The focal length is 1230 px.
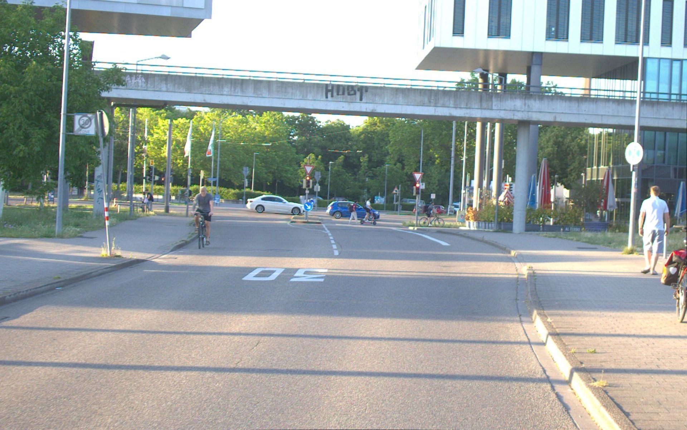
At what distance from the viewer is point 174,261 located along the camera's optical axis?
28.8 m

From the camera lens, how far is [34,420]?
337 inches

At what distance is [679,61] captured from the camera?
233 feet

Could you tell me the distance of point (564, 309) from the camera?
1698 cm

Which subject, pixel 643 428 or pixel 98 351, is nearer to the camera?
pixel 643 428

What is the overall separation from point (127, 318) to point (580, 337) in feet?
19.0

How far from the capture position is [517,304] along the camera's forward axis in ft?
62.1

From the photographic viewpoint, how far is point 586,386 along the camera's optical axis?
996 cm

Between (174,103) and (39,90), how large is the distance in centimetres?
2105

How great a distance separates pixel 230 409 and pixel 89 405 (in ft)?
3.46

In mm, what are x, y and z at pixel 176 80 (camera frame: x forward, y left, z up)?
(59084, 7958, 6219)

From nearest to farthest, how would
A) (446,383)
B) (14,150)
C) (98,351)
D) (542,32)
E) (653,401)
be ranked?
(653,401), (446,383), (98,351), (14,150), (542,32)

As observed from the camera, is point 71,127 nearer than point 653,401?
No

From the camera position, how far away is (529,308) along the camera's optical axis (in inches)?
713

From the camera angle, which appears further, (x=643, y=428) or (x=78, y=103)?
(x=78, y=103)

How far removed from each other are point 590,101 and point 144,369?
167 feet

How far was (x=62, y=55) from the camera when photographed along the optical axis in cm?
4203

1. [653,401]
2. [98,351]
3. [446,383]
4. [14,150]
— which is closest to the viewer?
[653,401]

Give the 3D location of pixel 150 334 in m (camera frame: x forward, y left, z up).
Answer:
(13.94, 2.17, -1.40)

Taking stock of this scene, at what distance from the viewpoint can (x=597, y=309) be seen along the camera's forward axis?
1701 centimetres

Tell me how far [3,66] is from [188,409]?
112ft

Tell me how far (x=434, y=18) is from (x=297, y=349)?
67208 mm

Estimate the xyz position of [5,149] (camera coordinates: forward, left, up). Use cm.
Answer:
(3898, 1068, 192)
